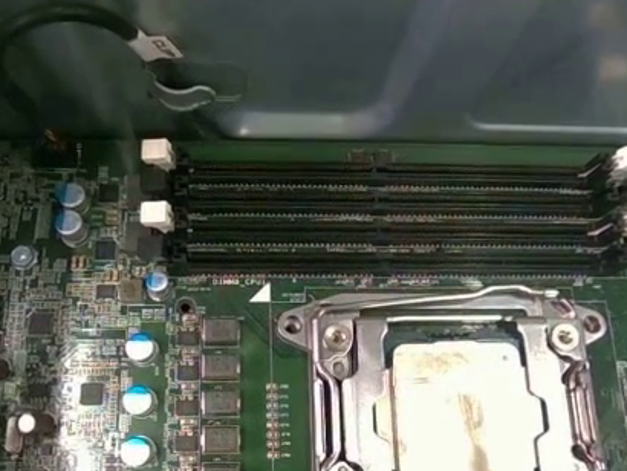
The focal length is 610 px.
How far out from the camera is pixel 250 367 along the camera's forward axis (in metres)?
0.18

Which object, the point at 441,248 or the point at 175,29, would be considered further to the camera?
the point at 441,248

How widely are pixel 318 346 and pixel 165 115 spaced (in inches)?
3.36

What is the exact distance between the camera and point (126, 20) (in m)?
0.15

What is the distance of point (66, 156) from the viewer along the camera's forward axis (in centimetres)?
19.2

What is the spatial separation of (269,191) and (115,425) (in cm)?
8.5

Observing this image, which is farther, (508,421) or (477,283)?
(477,283)

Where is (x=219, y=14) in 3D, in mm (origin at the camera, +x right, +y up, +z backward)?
(-24, 55, -154)

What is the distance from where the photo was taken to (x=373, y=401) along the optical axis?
17.2cm

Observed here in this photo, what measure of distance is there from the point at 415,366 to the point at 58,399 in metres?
0.10

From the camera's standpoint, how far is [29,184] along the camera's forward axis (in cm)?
18.7

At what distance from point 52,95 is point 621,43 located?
156mm

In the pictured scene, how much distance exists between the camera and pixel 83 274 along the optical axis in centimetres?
17.9

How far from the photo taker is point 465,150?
0.685ft

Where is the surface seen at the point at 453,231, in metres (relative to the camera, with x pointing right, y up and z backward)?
(0.044, 0.001, -0.198)

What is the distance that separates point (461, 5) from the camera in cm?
15.4

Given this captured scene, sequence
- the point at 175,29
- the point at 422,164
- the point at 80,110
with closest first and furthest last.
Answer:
the point at 175,29, the point at 80,110, the point at 422,164
